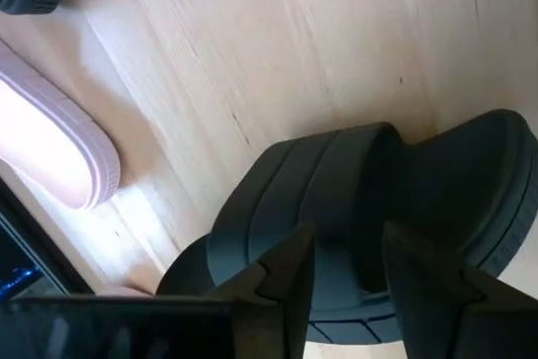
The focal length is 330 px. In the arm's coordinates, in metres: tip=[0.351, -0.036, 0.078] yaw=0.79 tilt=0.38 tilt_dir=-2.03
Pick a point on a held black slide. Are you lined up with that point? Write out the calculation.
Held black slide: at (427, 197)
Going straight down, the gripper lands at: (348, 236)
Error right in the image: about 0.023 m
Error up in the image: about 0.007 m
Image right, in the arm's axes = (cos(yaw), sin(yaw)) = (cos(0.79), sin(0.79)) = (0.704, 0.710)
Image up, in the arm's axes = (-sin(yaw), cos(yaw)) = (-0.710, 0.704)
Move = error right * image right + error up * image up = 0.023 * (0.704, 0.710) + 0.007 * (-0.710, 0.704) = (0.011, 0.021) m
Goal = tip + move = (0.351, -0.036) + (0.011, 0.021) = (0.362, -0.015) m
Length of the move = sqrt(0.011^2 + 0.021^2) = 0.024 m
Lined up (within 0.02 m)? 0.024 >= 0.02, so no
